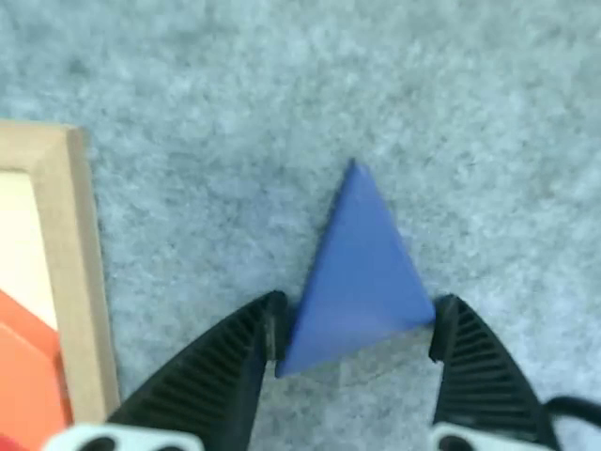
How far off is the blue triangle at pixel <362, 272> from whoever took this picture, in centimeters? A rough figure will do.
~10 centimeters
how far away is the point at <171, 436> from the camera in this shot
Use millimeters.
~73 millimeters
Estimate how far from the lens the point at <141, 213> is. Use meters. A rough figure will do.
~0.11 meters
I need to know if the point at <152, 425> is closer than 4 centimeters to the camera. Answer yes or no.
No
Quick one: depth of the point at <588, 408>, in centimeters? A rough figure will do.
~13 centimeters
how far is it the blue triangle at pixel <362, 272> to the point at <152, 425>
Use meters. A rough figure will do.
~0.06 meters
